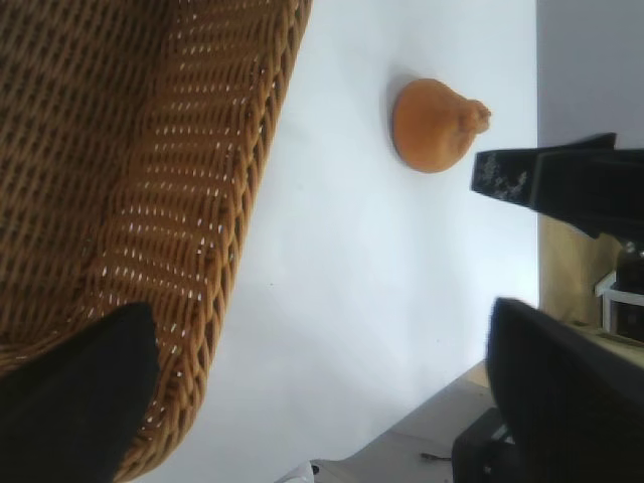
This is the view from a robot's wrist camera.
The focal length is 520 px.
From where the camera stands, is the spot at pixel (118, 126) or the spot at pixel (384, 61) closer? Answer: The spot at pixel (118, 126)
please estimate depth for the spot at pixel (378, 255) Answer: 19.0 inches
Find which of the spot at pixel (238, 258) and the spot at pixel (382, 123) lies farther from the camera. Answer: The spot at pixel (382, 123)
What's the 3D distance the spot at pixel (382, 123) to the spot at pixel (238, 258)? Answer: 10.6 inches
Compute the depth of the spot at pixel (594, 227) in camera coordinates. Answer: 8.7 inches
